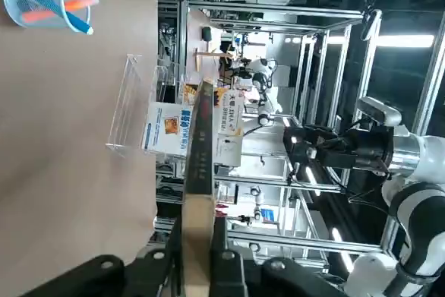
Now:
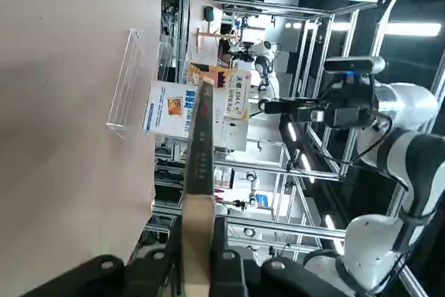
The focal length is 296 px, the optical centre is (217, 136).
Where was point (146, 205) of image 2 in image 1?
[148, 221]
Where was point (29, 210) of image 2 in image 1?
[32, 227]
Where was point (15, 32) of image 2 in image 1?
[20, 66]
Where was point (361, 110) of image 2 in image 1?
moved
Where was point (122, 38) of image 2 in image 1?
[120, 63]
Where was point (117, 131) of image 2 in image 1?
[117, 151]
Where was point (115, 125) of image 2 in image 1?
[115, 145]
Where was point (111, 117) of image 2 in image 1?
[110, 137]
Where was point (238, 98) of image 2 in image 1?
[231, 115]
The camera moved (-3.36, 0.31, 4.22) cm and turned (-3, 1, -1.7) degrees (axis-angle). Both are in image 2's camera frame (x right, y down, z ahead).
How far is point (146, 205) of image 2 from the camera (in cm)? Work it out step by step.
Same point in image 1: (148, 221)
Lens distortion: small
Corrected for the turn = (148, 221) rotated by (3, -1, 1.7) degrees = (141, 203)
Parallax in x = 141 − 146 = -5 px, too small to triangulate
Estimated depth ≈ 137.5 cm
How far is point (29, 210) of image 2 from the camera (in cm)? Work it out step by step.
Same point in image 1: (32, 227)
Lens distortion: small
Corrected for the turn = (32, 227) rotated by (3, -1, 1.7) degrees = (25, 206)
Parallax in x = 25 − 29 = -4 px, too small to triangulate
Estimated depth ≈ 54.1 cm
